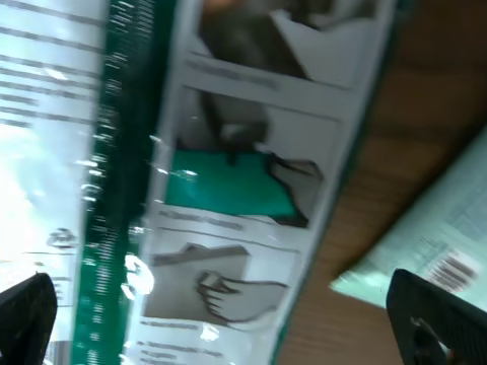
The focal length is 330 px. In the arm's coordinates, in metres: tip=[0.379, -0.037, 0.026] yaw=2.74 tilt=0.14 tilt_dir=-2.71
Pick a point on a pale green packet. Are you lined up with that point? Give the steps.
Pale green packet: at (464, 239)
Spot straight below the gripper: (207, 240)
Gap right in the image ≈ 0.093 m
Gap up in the image ≈ 0.005 m
Image right, in the arm's axes = (cos(yaw), sin(yaw)) = (cos(2.74), sin(2.74)) = (-0.920, 0.391)
Image up, in the arm's axes = (-sin(yaw), cos(yaw)) = (-0.391, -0.920)
Move = gap right × image right + gap up × image up = 0.093 × (-0.920, 0.391) + 0.005 × (-0.391, -0.920) = (-0.088, 0.032) m
New position = tip + move = (0.379, -0.037) + (-0.088, 0.032) = (0.291, -0.005) m
Distance to move = √((-0.088)² + 0.032²) = 0.094 m
Lined up (within 0.02 m)? 0.094 ≥ 0.02, so no
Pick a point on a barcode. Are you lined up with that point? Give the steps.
Barcode: at (455, 273)
Spot straight below the gripper: (207, 240)
Gap right in the image ≈ 0.092 m
Gap up in the image ≈ -0.009 m
Image right, in the arm's axes = (cos(yaw), sin(yaw)) = (cos(2.74), sin(2.74)) = (-0.920, 0.391)
Image up, in the arm's axes = (-sin(yaw), cos(yaw)) = (-0.391, -0.920)
Move = gap right × image right + gap up × image up = 0.092 × (-0.920, 0.391) + (-0.009) × (-0.391, -0.920) = (-0.081, 0.044) m
New position = tip + move = (0.379, -0.037) + (-0.081, 0.044) = (0.298, 0.007) m
Distance to move = √((-0.081)² + 0.044²) = 0.092 m
Lined up (within 0.02 m)? 0.092 ≥ 0.02, so no
